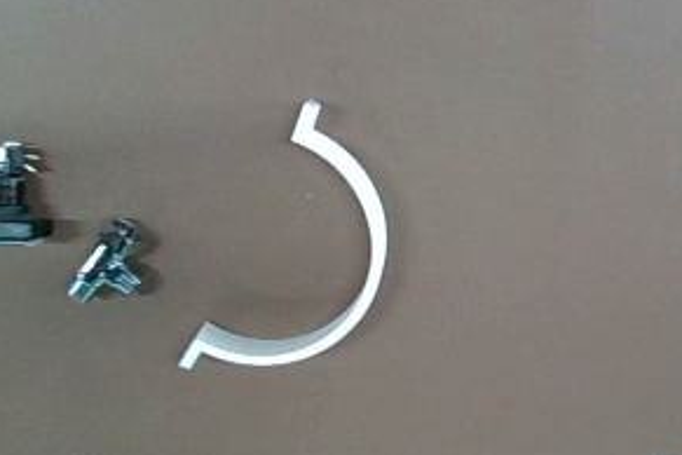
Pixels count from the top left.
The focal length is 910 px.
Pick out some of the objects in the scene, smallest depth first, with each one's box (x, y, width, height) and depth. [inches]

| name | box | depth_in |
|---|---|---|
| silver metal fitting | [68, 218, 75, 85] | 23.0 |
| white curved plastic part | [180, 99, 209, 272] | 23.6 |

